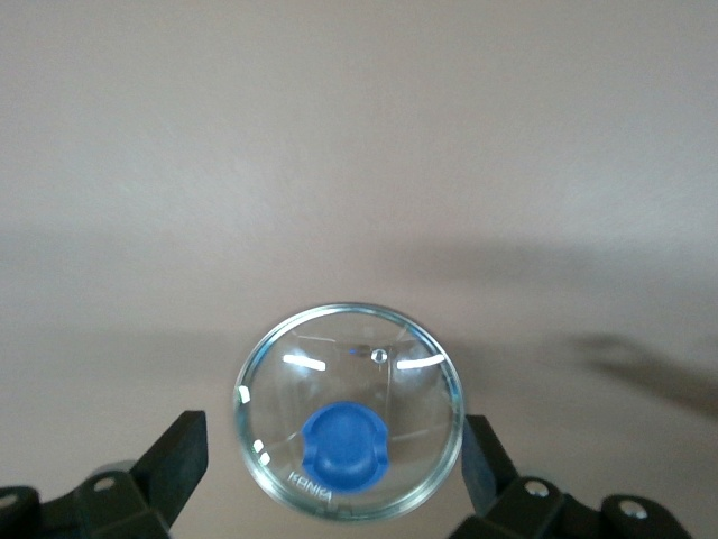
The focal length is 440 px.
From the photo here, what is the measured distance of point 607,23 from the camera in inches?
11.94

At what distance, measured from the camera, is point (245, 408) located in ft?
1.096

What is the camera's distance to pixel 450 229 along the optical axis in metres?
0.319

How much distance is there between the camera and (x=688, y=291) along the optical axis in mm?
323

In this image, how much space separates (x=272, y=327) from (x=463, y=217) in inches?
6.47

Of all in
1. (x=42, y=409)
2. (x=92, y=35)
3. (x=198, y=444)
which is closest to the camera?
(x=198, y=444)

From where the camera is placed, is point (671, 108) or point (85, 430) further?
point (85, 430)

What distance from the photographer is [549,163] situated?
31.4cm

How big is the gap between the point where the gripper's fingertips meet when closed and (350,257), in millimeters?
174

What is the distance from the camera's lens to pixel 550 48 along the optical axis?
305 millimetres

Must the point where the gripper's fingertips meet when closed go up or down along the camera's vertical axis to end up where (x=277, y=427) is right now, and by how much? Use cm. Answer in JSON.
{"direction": "down", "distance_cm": 5.6}

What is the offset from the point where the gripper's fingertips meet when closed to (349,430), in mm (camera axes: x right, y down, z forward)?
(2, 39, 117)

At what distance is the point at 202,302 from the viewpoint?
1.070ft

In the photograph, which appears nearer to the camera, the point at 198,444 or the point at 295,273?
the point at 198,444

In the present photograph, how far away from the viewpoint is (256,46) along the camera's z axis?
30.7cm

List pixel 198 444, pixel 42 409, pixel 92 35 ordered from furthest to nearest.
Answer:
pixel 42 409 → pixel 92 35 → pixel 198 444

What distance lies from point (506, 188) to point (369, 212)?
0.332 ft

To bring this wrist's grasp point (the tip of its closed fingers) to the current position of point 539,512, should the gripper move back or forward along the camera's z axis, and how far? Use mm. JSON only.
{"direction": "back", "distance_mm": 68}

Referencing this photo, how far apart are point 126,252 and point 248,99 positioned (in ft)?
0.474

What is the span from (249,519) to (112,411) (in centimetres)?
13.7

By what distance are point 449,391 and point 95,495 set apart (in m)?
0.267

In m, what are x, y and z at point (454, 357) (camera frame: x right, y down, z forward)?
(0.070, 0.063, 0.330)

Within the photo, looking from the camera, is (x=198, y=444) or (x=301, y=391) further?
(x=301, y=391)

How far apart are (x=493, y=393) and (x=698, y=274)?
0.579 ft

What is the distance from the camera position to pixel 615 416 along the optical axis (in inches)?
13.13

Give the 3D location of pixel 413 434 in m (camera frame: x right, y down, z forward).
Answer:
(0.039, 0.123, 0.336)

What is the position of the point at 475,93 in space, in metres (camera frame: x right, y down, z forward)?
(0.080, -0.129, 0.309)
